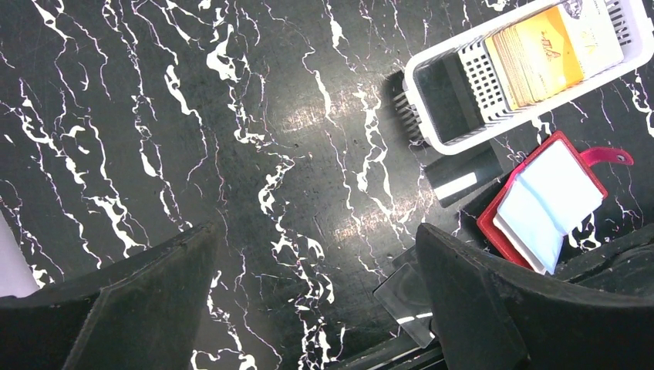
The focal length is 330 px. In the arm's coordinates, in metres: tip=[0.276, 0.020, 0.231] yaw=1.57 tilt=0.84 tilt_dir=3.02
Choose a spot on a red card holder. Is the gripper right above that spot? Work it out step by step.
Red card holder: pixel (598, 154)
Going straight down, the gripper lands at: (292, 195)
Error right in the picture ~ 0.357 m
Error up in the picture ~ 0.047 m
Picture right, in the arm's axes = (cos(yaw), sin(yaw)) = (cos(1.57), sin(1.57)) = (0.001, 1.000)
Picture up, in the arm's axes = (-sin(yaw), cos(yaw)) = (-1.000, 0.001)
Move = error right * picture right + error up * picture up = 0.357 * (0.001, 1.000) + 0.047 * (-1.000, 0.001) = (-0.047, 0.357) m
Target = tip + move = (0.276, 0.020) + (-0.047, 0.357) = (0.229, 0.377) m
Distance to move = sqrt((-0.047)**2 + 0.357**2) = 0.360 m
Lined up (within 0.02 m)? 0.360 >= 0.02, so no
